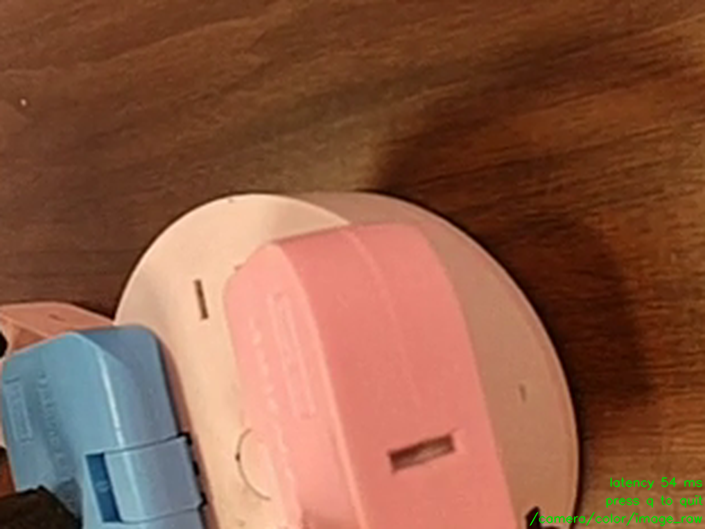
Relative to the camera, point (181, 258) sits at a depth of 0.150 meters.
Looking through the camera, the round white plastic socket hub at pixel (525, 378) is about 0.123 meters away.
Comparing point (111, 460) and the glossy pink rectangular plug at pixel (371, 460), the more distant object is point (111, 460).
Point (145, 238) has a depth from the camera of 0.203 meters.
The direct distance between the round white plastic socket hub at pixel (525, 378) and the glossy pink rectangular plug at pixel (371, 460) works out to 0.053 meters.
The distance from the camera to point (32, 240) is 0.243 meters.
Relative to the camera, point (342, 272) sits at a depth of 0.082 meters.
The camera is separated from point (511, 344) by 0.123 meters.
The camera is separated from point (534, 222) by 0.135 meters.
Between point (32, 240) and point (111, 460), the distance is 0.126 meters.
